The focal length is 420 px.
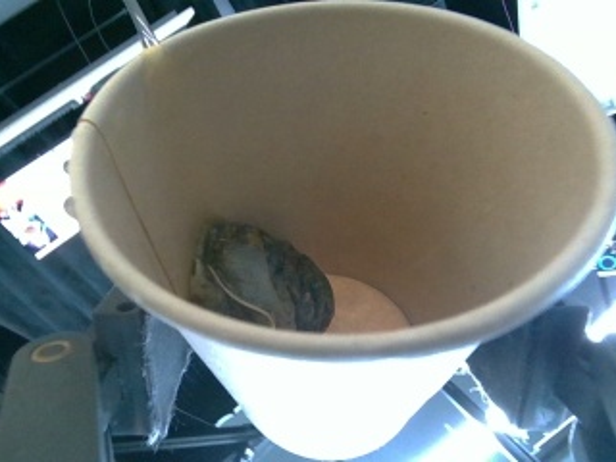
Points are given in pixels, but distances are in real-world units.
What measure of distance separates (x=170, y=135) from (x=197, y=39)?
0.061ft

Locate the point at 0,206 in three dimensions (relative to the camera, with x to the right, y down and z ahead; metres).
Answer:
(-1.373, -0.108, 1.778)

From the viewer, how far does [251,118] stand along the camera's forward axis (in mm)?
92

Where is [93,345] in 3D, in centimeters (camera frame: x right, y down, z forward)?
(-3.4, 1.8, 6.5)

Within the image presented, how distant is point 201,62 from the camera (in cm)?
7.9

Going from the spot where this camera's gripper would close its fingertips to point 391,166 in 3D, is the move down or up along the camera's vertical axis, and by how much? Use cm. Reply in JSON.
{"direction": "up", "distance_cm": 2.2}

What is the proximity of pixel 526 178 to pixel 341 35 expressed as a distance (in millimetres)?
45

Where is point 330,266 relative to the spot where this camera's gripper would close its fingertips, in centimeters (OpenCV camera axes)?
(0.6, 0.6, 3.7)

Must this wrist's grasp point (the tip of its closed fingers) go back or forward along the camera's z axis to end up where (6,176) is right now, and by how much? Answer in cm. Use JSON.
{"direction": "forward", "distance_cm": 165.0}

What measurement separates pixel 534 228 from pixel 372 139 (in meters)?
0.040

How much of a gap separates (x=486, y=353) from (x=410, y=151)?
0.045 m

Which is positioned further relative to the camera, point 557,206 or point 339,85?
point 339,85

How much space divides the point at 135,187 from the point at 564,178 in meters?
0.071

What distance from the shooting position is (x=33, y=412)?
52mm

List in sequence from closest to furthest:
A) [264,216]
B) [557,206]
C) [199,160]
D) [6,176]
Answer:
[557,206]
[199,160]
[264,216]
[6,176]

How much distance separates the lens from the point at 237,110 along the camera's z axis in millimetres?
90

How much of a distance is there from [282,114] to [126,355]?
59 millimetres

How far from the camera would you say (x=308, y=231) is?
0.136m

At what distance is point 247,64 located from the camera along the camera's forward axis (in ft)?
0.277

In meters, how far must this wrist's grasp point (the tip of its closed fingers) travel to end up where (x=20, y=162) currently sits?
2.104

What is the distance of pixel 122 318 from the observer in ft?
0.216

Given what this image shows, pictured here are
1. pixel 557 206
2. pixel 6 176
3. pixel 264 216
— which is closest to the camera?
pixel 557 206

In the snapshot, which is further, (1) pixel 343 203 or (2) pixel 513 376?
(1) pixel 343 203

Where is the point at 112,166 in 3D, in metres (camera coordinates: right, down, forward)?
(-0.032, -0.011, 0.067)

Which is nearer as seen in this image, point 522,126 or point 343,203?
point 522,126

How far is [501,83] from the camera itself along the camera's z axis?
0.249ft

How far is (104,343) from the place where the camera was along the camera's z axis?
0.220ft
